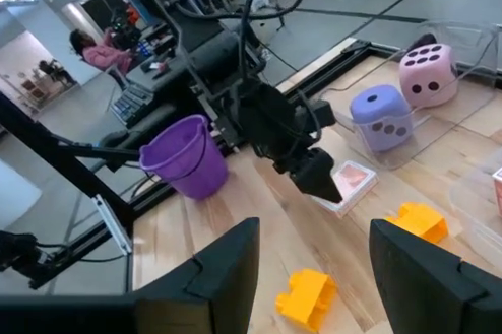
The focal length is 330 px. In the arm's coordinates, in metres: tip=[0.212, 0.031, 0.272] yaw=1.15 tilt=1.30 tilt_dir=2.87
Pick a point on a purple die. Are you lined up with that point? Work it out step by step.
Purple die: pixel (380, 111)
Spot straight below the gripper: below the picture
Offset right in the picture ≈ 0.046 m
Offset up in the picture ≈ 0.385 m
Picture right, in the arm's axes = (cos(yaw), sin(yaw)) = (cos(1.15), sin(1.15)) = (0.408, 0.913)
Picture up, in the arm's axes = (-sin(yaw), cos(yaw)) = (-0.913, 0.408)
Move = offset right × picture right + offset up × picture up = 0.046 × (0.408, 0.913) + 0.385 × (-0.913, 0.408) = (-0.333, 0.199) m
Target = tip + move = (0.212, 0.031) + (-0.333, 0.199) = (-0.121, 0.230) m
Length of the move = √((-0.333)² + 0.199²) = 0.388 m
Lined up (within 0.02 m)? 0.388 ≥ 0.02, so no
